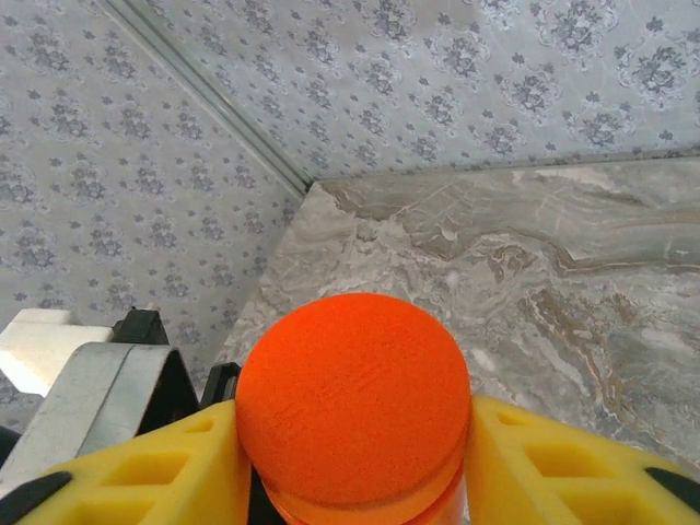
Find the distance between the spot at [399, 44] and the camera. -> 48.7cm
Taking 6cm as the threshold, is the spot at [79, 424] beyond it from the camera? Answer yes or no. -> yes
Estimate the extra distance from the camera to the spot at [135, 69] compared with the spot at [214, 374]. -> 46.8cm
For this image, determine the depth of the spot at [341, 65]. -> 55.5cm
